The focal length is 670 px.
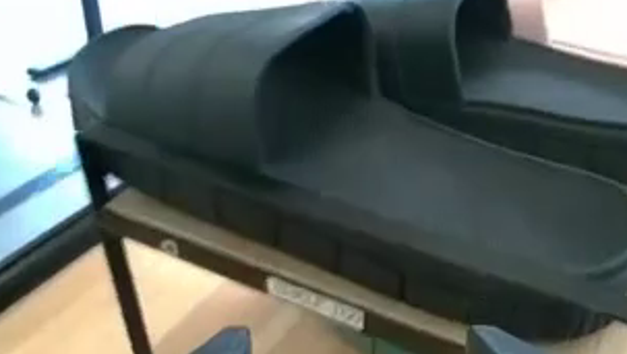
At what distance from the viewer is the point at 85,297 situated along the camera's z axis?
0.42m

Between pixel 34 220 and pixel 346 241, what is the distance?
192.8cm

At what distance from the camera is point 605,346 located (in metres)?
0.19

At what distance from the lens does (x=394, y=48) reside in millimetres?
281

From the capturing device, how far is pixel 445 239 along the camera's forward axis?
0.653 feet

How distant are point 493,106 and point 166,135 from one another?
0.13 m

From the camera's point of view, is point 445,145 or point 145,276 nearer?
point 445,145

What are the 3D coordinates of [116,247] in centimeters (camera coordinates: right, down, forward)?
(-8.2, 2.9, 27.4)

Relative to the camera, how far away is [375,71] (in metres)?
0.28

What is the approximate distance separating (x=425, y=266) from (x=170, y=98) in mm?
102

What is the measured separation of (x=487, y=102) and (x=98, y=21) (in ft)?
9.87

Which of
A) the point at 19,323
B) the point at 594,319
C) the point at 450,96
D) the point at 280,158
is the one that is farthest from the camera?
the point at 19,323

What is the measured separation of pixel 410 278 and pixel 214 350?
0.12 meters

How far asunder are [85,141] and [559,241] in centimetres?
17.4

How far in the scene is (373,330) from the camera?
21.4cm

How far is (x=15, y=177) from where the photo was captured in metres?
2.15

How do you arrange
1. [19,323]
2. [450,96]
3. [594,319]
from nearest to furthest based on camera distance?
1. [594,319]
2. [450,96]
3. [19,323]

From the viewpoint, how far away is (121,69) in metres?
0.26

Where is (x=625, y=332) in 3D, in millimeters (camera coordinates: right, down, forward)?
(92, 46, 195)

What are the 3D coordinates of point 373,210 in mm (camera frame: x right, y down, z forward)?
(19, 11, 214)

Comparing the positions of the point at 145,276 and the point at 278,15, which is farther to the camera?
the point at 145,276

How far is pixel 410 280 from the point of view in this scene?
20.2 cm

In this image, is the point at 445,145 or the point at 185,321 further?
the point at 185,321
